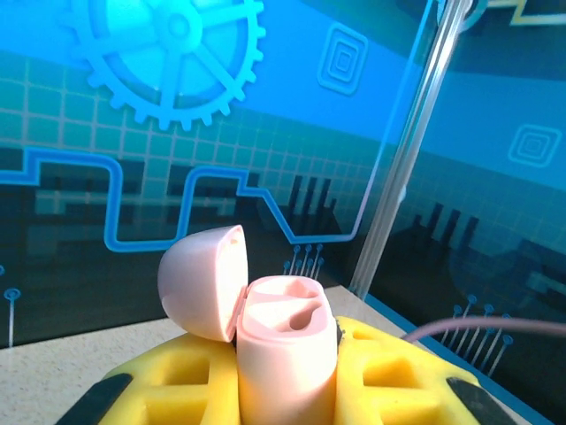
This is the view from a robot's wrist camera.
The camera sees the pink case at pixel (283, 345) at a depth of 0.060m.
From the camera's viewpoint, the farther of the surface at (273, 403) and the surface at (70, 173) is the surface at (70, 173).
The direct distance between the pink case at pixel (283, 345) and the surface at (527, 162) works out to 0.800m.
The z-distance from the camera to the surface at (114, 148) is 0.490m.
Seen from the camera, of the surface at (265, 333) and the surface at (161, 208) the further one is the surface at (161, 208).
